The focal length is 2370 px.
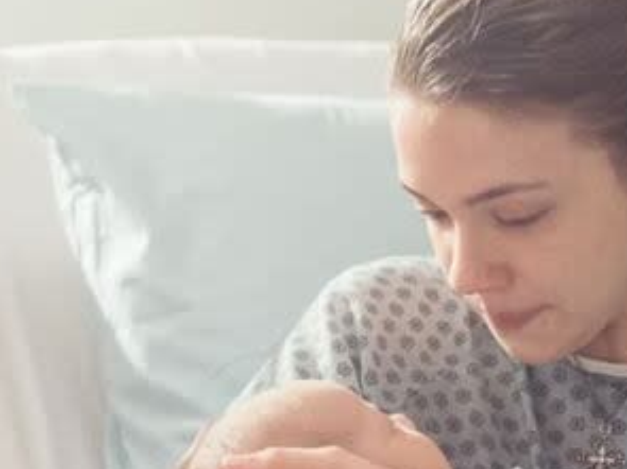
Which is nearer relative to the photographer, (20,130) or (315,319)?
(315,319)

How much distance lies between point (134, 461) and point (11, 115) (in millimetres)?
399

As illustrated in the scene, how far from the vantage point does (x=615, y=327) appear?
1611mm

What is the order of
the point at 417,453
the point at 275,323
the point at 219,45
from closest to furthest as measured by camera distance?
the point at 417,453 → the point at 275,323 → the point at 219,45

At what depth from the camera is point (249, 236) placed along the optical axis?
189 cm

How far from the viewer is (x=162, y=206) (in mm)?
1915

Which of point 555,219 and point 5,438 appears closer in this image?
point 555,219

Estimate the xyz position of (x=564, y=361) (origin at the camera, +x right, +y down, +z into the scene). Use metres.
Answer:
(0.17, 0.09, 1.62)

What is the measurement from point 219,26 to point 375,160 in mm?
514

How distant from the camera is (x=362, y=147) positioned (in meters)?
1.96

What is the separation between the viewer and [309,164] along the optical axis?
1937 mm

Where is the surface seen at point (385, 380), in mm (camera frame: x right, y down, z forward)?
(48, 97, 1570)

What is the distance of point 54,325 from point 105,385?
72 millimetres

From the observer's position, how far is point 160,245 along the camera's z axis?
190cm

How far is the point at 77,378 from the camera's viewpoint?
6.46ft

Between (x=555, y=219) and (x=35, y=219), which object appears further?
(x=35, y=219)

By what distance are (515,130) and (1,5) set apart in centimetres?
103

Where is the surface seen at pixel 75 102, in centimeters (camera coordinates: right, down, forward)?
(-19, -11, 197)

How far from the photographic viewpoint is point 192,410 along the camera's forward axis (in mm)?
1840

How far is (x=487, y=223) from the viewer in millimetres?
1483

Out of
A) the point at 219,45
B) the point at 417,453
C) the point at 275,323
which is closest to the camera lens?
the point at 417,453

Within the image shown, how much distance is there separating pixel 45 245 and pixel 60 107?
0.41 feet

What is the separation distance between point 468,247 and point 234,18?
3.22ft
